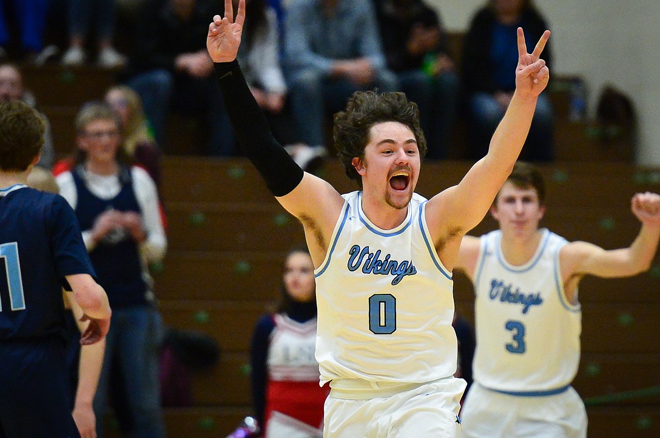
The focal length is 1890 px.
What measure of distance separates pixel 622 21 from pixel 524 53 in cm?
1331

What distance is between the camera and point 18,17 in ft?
56.0

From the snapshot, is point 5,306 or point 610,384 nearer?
point 5,306

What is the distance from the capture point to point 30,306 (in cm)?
691

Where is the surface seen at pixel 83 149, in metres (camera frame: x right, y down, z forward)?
(-1.46, -0.41, 11.23)

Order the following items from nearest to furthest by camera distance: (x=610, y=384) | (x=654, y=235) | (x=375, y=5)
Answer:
(x=654, y=235), (x=610, y=384), (x=375, y=5)

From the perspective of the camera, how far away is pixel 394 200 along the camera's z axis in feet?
22.5

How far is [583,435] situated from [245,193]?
7073mm

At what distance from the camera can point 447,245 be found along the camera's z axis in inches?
277

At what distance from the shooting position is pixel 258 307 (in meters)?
14.3

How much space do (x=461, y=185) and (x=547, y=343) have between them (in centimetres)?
262

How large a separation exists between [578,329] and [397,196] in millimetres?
2867

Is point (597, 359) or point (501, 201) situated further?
point (597, 359)

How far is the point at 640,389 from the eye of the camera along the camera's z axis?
14451mm

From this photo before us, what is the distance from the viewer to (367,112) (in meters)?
7.20

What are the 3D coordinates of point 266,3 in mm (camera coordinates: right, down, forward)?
(-540, -1834, 16121)

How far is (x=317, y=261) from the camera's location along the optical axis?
720 cm

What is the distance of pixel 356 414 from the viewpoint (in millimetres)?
6830

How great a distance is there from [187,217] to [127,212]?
3993mm

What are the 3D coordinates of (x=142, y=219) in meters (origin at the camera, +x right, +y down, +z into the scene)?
(-1.13, 0.00, 11.40)

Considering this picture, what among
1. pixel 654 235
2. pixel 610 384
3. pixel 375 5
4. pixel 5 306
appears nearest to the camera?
pixel 5 306

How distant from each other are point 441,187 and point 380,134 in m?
8.70
